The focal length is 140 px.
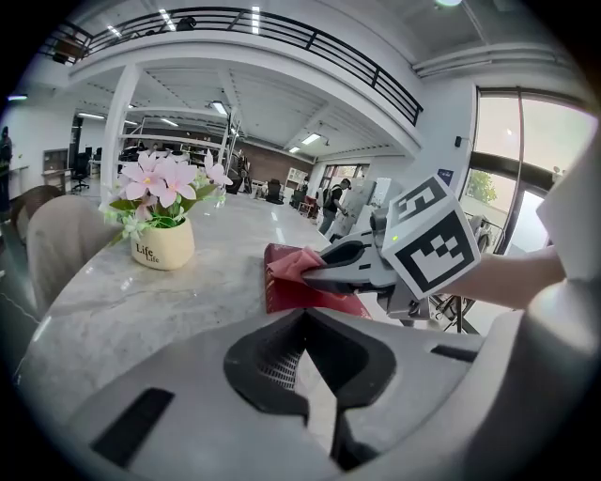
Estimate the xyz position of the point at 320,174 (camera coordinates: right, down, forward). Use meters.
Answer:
(0.729, -2.427, 5.019)

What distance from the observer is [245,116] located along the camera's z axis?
10.855ft

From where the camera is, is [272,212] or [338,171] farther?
[338,171]

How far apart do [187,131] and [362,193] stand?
6408 mm

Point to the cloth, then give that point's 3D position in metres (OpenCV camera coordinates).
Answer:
[301, 265], at (0.001, 0.036, 0.192)

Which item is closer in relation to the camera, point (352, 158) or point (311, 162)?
point (352, 158)

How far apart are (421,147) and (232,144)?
3656mm

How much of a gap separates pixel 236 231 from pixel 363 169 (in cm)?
446.4

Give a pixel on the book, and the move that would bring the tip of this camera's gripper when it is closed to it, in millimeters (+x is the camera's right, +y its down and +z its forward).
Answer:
(299, 291), offset (-11, 30, 106)

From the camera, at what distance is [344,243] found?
19.6cm

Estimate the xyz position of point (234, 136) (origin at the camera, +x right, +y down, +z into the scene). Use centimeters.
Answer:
(-110.7, -169.6, 192.3)

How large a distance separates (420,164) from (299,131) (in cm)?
330.2

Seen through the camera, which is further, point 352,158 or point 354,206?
point 352,158

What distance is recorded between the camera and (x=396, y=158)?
266.7cm

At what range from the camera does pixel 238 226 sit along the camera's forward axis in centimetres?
46.6

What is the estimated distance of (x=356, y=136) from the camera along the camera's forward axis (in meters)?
3.01

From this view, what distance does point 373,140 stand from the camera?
284.7cm

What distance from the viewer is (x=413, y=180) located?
2293mm

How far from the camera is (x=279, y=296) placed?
194 millimetres
